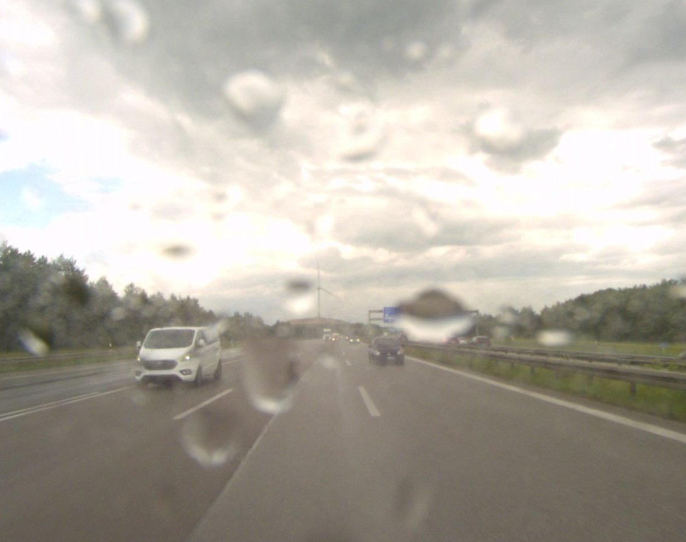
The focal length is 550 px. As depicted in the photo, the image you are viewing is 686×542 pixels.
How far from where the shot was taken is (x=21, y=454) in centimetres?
773

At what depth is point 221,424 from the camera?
10.2 meters

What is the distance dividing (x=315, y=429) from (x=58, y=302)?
4900 cm

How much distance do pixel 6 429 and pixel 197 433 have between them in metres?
4.17

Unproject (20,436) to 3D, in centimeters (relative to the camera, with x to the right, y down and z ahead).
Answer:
(-581, 297, 929)

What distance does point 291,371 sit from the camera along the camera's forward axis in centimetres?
2388

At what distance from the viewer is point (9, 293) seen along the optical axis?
41.0 meters

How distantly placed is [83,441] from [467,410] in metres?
7.31

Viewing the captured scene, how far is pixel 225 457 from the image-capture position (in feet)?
23.7

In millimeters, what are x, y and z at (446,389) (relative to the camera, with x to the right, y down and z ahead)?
(2880, 3374, 15222)

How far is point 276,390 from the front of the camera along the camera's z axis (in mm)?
16220

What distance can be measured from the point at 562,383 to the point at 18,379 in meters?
22.5

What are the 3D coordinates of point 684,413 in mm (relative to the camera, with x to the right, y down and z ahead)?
(5863, 2482, 9403)

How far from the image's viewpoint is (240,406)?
1270 cm

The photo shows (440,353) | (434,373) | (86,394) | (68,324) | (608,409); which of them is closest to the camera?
(608,409)

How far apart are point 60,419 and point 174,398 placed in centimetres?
363

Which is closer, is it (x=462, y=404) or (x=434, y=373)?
(x=462, y=404)

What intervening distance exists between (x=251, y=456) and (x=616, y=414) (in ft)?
23.1

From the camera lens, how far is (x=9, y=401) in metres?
14.9

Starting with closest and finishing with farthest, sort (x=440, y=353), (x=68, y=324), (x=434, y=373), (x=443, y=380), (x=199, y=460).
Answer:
(x=199, y=460)
(x=443, y=380)
(x=434, y=373)
(x=440, y=353)
(x=68, y=324)

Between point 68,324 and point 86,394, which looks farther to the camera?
point 68,324

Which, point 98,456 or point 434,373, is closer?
point 98,456

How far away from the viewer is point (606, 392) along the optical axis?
12.6 metres
